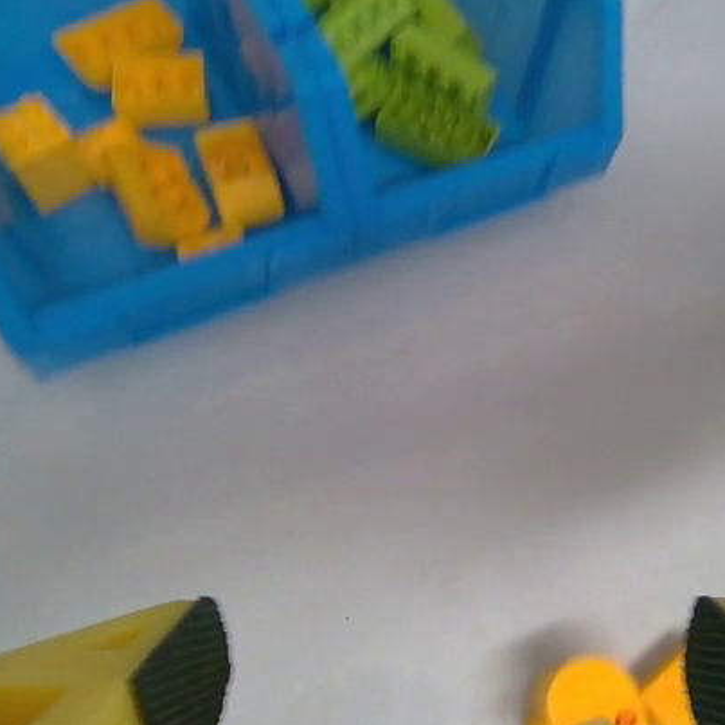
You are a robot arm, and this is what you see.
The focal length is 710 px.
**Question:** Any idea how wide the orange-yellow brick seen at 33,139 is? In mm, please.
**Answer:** around 34 millimetres

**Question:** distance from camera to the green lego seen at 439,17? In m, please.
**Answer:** around 0.421 metres

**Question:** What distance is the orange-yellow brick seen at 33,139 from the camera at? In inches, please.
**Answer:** around 13.5 inches

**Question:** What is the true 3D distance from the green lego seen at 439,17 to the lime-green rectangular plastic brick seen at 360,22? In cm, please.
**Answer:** around 4.8 centimetres

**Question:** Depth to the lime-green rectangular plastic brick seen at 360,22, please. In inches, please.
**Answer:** around 16.1 inches

